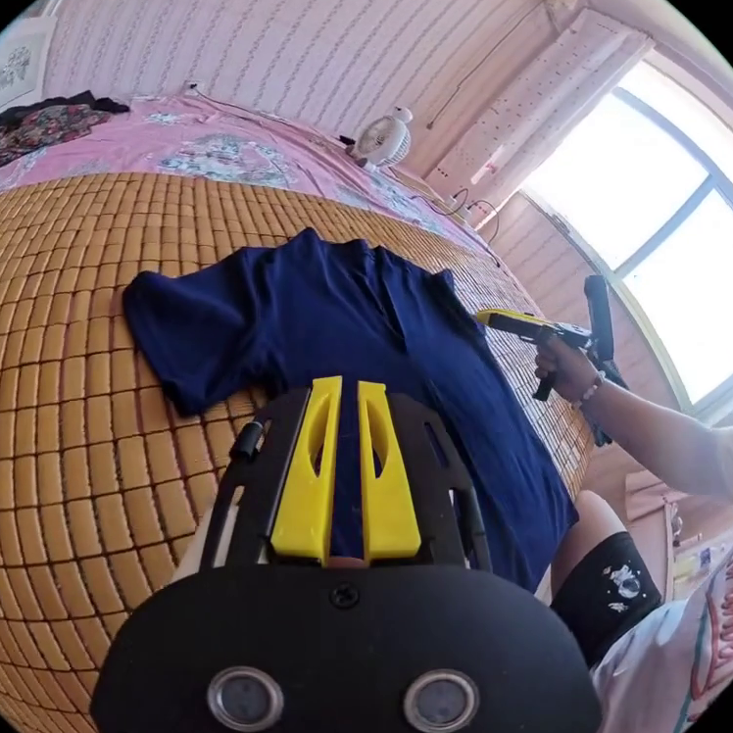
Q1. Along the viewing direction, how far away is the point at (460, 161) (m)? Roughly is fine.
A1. 1.63m

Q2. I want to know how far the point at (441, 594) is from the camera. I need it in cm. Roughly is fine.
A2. 4cm

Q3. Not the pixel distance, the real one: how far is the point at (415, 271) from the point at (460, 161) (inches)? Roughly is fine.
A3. 71in

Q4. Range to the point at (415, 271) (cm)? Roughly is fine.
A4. 53cm

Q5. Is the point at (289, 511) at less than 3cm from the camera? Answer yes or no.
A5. No

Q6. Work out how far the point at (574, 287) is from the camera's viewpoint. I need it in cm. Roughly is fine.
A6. 135cm

